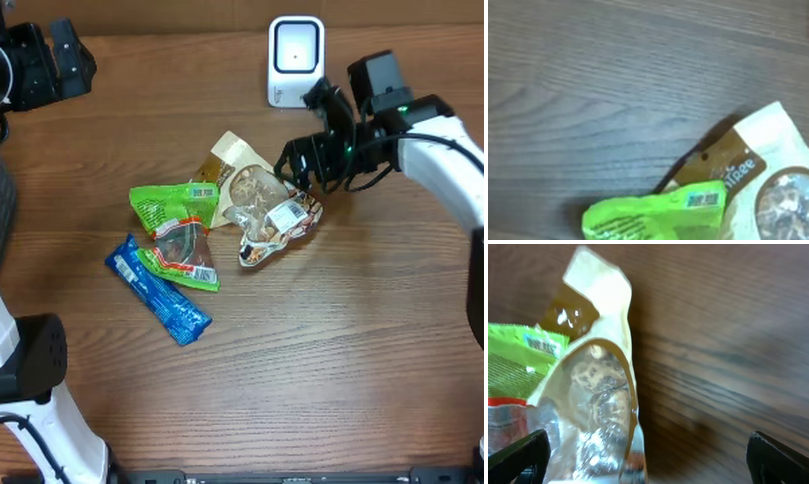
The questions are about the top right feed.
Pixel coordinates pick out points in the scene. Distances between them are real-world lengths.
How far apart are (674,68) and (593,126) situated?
0.09 meters

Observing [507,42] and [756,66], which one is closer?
[507,42]

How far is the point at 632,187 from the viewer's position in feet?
1.52

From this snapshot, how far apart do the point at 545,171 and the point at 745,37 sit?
0.741 ft

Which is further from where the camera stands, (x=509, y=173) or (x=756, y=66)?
(x=756, y=66)

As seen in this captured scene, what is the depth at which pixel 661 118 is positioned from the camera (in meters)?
0.48

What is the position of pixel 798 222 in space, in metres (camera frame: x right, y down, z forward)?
(0.125, 0.086, 0.436)

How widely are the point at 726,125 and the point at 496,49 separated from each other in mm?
217

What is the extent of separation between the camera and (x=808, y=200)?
17.37 inches

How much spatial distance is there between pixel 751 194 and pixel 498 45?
251 mm

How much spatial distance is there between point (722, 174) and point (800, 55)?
15.5 cm

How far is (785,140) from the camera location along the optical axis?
0.46 m

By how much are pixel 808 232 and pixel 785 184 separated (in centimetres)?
4.4

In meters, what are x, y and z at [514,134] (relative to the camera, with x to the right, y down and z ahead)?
(-0.114, 0.012, 0.448)

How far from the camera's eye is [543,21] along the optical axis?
46.4 centimetres

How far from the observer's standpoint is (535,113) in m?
0.45

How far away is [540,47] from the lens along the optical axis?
0.46m

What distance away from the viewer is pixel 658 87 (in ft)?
1.57

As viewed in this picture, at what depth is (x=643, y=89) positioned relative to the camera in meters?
0.48

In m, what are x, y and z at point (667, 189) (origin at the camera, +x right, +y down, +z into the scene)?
(0.017, 0.061, 0.460)
